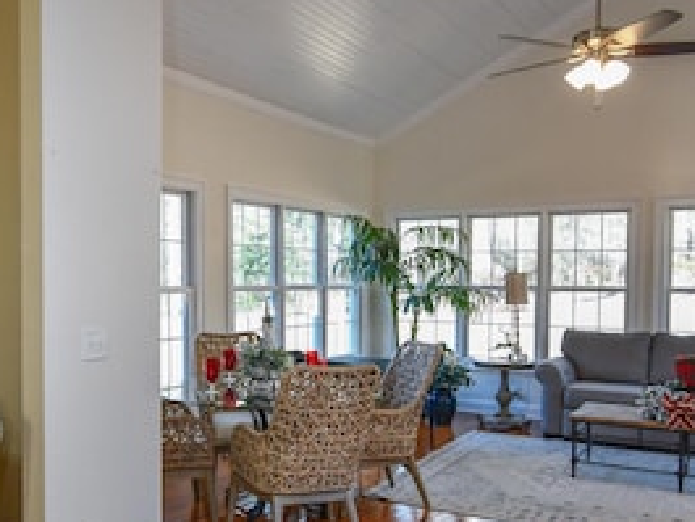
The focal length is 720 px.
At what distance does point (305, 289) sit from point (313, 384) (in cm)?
370

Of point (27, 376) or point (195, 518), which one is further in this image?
point (195, 518)

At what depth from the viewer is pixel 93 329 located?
283 centimetres

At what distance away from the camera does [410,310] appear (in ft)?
25.6

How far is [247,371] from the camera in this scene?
14.4 ft

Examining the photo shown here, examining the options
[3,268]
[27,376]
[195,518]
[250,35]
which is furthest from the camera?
[250,35]

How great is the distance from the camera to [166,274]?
5.45 metres

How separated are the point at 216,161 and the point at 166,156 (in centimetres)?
61

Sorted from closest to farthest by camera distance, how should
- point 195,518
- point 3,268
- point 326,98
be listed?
point 3,268
point 195,518
point 326,98

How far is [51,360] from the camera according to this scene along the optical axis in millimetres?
2671

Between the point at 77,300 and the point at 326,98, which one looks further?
the point at 326,98

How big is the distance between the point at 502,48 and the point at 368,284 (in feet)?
9.20

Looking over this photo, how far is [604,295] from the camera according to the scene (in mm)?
7205

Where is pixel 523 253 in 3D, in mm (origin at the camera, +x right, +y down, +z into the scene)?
(1774, -68, 7574)

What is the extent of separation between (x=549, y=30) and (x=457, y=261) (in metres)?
2.42

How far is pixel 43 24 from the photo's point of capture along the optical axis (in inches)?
104

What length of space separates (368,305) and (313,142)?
2045mm

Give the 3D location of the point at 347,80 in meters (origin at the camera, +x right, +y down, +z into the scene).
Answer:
(-0.03, -1.63, 6.56)

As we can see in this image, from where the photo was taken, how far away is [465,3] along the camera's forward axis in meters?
6.16

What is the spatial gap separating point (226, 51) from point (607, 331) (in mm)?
4319

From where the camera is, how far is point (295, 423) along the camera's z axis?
346 centimetres

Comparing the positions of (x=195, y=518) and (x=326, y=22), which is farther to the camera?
(x=326, y=22)

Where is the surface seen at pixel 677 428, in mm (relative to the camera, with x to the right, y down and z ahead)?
(2155, 1119, 4895)
